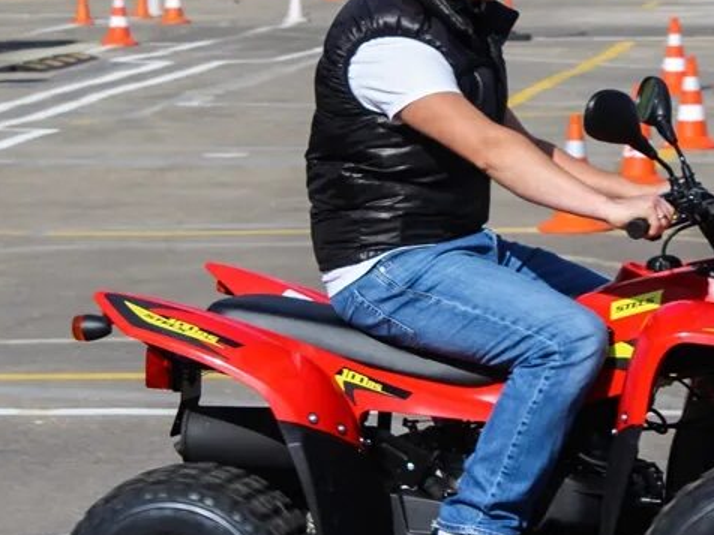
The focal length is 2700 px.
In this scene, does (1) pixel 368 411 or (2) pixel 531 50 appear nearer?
(1) pixel 368 411

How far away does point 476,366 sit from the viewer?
5918mm

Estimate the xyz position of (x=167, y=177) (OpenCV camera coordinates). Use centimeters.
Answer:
(-127, -60, 1812)

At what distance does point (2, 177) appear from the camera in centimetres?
1832

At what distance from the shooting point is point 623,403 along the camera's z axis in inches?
226

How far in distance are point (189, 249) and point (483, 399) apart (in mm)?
8709

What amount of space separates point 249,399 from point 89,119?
11.9 metres

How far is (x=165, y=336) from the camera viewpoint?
19.6 feet

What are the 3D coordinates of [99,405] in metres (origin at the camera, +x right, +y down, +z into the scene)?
(-0.97, 0.52, 10.24)

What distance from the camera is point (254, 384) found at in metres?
5.88

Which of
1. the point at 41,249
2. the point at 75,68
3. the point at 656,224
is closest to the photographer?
the point at 656,224

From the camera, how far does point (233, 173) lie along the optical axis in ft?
60.1

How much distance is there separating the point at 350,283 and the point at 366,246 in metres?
0.09

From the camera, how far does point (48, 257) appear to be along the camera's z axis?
571 inches

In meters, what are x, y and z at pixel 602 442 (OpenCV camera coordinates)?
(0.55, 0.39, 6.03)

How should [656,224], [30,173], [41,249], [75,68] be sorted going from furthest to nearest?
[75,68], [30,173], [41,249], [656,224]

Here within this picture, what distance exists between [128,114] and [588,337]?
16.8 metres

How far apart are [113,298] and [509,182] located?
96cm

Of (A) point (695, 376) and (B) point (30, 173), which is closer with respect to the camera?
(A) point (695, 376)

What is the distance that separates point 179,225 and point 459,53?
9688 millimetres

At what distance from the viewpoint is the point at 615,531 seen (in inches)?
232

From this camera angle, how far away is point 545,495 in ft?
19.4

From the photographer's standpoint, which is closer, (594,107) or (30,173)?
(594,107)
